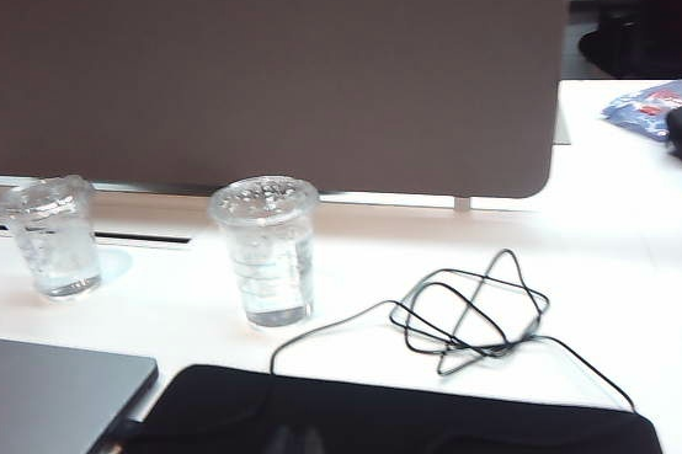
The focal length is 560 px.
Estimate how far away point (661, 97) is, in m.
1.017
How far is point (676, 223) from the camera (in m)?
0.656
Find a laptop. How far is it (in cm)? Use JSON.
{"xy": [25, 422], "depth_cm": 40.7}
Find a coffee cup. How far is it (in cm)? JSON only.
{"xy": [267, 250], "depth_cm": 46.3}
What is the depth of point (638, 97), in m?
1.048
